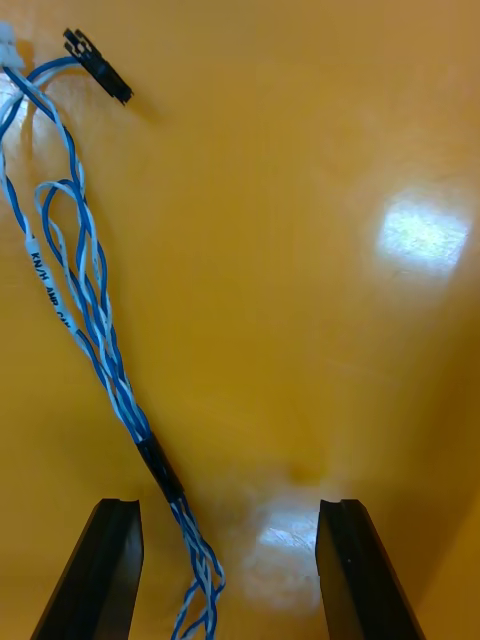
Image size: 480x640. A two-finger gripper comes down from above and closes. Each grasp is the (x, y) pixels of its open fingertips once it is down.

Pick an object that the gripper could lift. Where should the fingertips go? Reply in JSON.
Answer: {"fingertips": [[58, 120], [150, 28]]}

